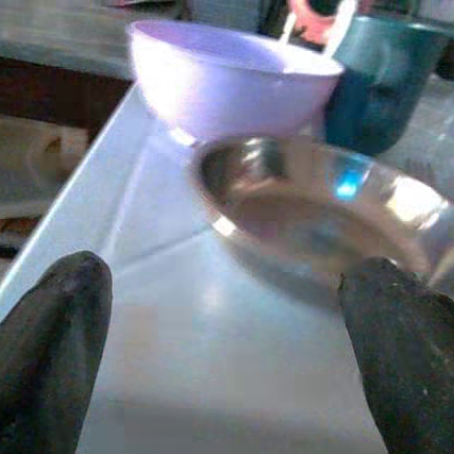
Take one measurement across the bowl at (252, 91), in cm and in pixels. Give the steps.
Real size ~ 13.4 cm
Endpoints: (135, 71), (324, 104)
Size in the image = sqrt((324 - 135)**2 + (104 - 71)**2) = 192 px
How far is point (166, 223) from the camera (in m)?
0.22
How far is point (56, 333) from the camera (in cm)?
6.8
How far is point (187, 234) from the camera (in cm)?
21.3
